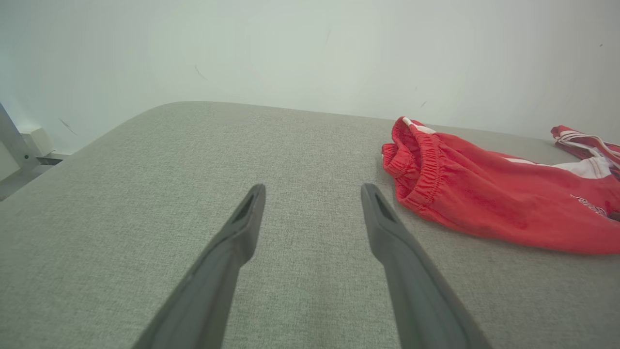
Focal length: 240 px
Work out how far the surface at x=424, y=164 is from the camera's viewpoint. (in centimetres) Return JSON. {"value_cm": 22.7}
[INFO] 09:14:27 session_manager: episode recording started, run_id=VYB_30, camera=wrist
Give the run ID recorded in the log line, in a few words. Run ID VYB_30
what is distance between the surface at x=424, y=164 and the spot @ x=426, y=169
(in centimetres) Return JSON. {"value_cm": 0.7}
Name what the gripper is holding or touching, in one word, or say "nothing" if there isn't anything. Nothing
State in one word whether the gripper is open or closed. Open
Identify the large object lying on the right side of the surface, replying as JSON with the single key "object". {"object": "red and white garment"}
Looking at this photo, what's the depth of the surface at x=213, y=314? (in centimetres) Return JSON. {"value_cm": 6.1}
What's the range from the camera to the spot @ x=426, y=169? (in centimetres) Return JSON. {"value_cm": 22.3}
